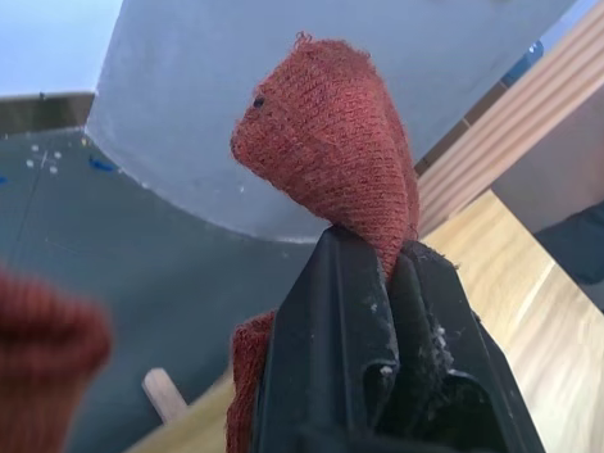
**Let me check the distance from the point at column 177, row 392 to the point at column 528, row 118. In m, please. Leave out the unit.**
0.714

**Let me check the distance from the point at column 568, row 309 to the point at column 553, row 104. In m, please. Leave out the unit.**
0.212

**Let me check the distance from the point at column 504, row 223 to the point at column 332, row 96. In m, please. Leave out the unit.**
0.445

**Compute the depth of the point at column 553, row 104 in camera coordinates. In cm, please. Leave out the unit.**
30.7

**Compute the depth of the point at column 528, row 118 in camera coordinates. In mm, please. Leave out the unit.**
319

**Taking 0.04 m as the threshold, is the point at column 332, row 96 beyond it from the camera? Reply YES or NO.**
YES

